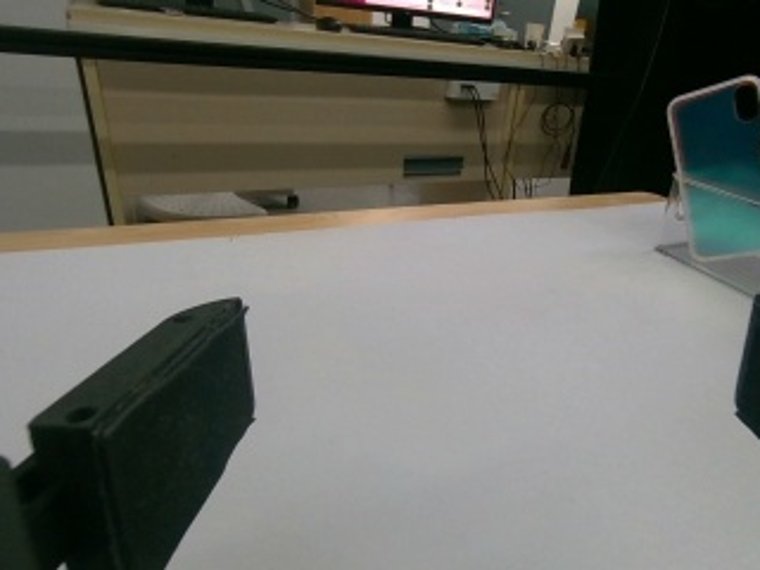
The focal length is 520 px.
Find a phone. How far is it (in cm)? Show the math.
Position in the image: (718, 115)
Edges: (712, 86), (739, 255)
Size in the image = sqrt((739 - 712)**2 + (255 - 86)**2) = 171 px
Physical size ~ 14.3 cm
Depth = focal length * physical size / size in the image = 520 * 14.3 / 171 = 43.5 cm
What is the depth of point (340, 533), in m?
0.188
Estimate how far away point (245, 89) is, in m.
1.291
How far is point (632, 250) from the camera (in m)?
0.482
